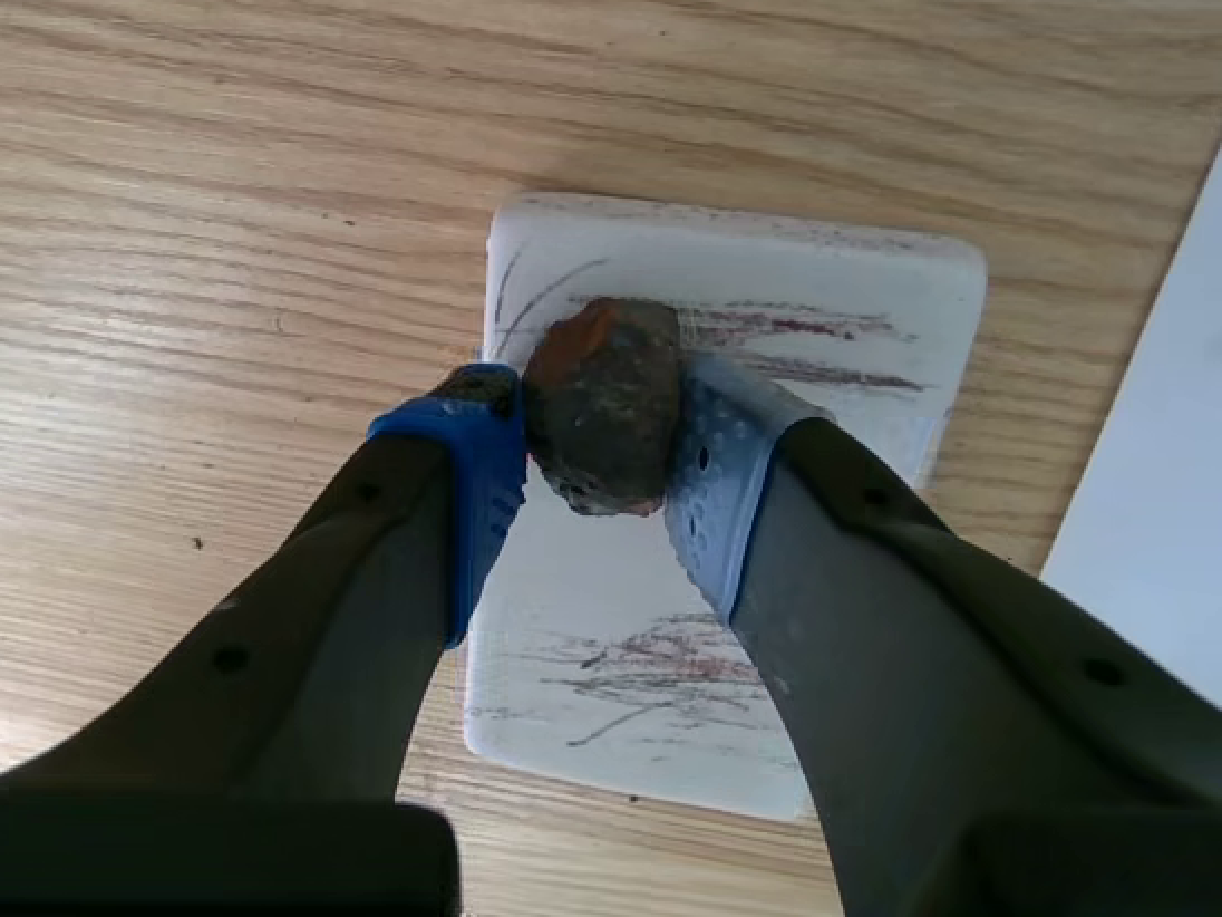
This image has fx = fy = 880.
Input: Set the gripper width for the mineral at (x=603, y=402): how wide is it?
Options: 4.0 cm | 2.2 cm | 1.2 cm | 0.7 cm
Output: 2.2 cm
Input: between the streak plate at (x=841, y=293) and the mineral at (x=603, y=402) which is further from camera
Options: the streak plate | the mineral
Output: the mineral
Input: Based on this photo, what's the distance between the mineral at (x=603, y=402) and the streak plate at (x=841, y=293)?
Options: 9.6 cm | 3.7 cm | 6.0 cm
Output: 3.7 cm
